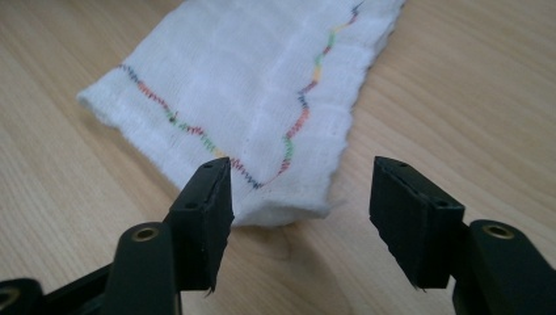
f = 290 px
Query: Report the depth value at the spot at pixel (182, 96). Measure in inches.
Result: 6.9 in
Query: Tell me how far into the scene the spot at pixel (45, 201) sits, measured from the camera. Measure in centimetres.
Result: 14.0 cm
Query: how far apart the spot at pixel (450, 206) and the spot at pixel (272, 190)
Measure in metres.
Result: 0.078 m
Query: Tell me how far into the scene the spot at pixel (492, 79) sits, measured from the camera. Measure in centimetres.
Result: 19.6 cm
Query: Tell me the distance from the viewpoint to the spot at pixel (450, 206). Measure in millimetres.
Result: 67 mm
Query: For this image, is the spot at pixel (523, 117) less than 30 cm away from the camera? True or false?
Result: true
